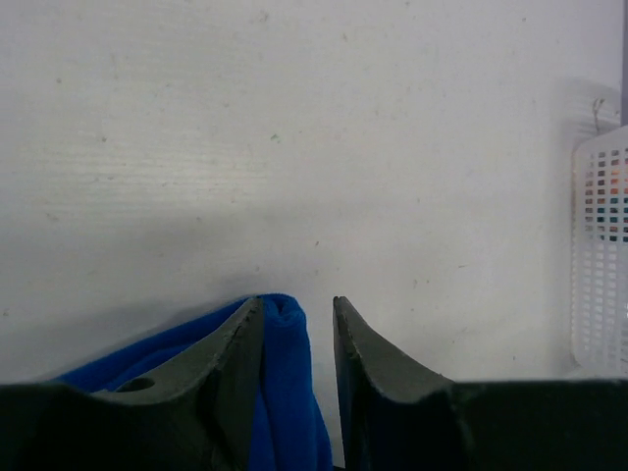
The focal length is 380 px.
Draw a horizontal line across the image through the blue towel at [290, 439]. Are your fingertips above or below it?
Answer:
above
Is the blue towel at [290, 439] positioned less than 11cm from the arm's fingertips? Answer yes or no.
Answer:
yes
